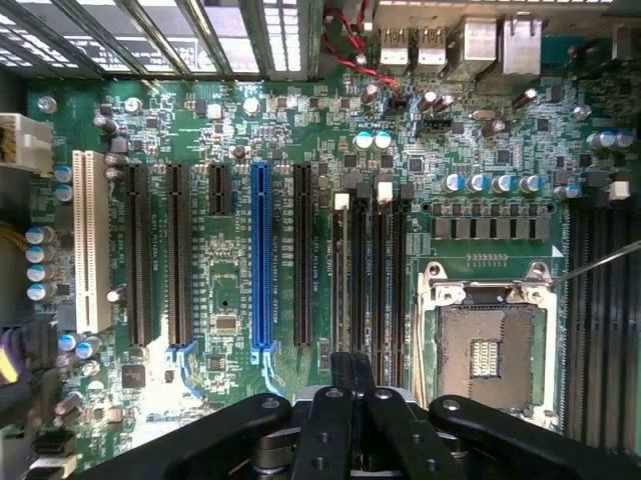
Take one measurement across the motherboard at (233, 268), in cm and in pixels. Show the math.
Actual size ~ 26.6 cm
Endpoints: (41, 275), (567, 256)
Size in the image = sqrt((567 - 41)**2 + (275 - 256)**2) = 526 px
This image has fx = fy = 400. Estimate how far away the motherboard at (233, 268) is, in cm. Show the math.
Distance = focal length * actual size / size in the image = 400 * 26.6 / 526 = 20.2 cm
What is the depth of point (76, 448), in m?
0.201
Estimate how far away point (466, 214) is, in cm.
20.3
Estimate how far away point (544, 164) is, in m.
0.204
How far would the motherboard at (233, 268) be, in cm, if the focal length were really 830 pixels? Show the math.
Distance = focal length * actual size / size in the image = 830 * 26.6 / 526 = 42.0 cm
